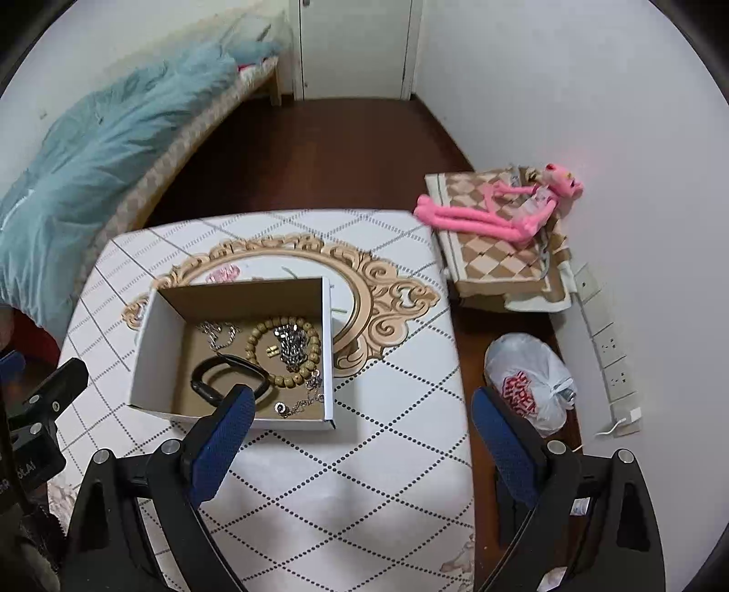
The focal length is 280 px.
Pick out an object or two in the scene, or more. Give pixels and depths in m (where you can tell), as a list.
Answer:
- black wristband (227, 378): 0.257 m
- wooden bead bracelet (283, 350)
- pink plush toy (501, 210): 0.749 m
- open cardboard box (146, 345): 0.204 m
- ring pendant (281, 408)

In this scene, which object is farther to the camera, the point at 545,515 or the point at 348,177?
the point at 348,177

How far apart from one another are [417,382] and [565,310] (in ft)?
2.180

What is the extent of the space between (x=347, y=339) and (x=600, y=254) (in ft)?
2.180

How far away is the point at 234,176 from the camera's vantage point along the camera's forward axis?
1175 millimetres

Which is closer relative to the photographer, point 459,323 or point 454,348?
point 454,348

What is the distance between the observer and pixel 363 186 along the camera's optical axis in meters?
1.143

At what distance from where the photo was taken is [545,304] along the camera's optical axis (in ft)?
2.013

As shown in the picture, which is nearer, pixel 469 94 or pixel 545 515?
pixel 545 515

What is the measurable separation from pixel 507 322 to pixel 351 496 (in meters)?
0.775

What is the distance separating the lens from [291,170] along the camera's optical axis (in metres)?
1.203

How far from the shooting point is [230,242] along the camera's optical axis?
13.85 inches

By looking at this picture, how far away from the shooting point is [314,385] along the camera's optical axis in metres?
0.260

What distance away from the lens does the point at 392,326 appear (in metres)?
0.297

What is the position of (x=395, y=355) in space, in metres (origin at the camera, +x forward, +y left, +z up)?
(0.281, -0.033, -0.046)

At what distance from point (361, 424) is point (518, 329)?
74.9 centimetres

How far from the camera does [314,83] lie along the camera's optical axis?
1.663 m

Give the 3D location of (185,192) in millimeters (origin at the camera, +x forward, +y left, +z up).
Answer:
(1115, 887, 586)
